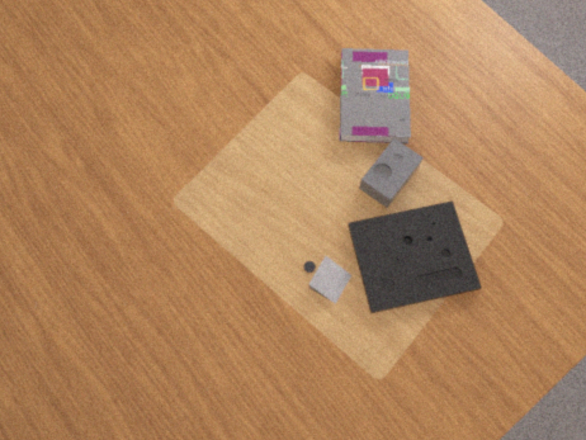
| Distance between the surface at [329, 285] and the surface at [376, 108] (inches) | 13 |
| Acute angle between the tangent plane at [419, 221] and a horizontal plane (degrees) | 0 |
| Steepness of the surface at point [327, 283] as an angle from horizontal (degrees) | 30 |
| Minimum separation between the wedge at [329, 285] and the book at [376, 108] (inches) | 9 |
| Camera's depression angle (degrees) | 71 |
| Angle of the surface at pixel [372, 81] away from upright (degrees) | 90 |
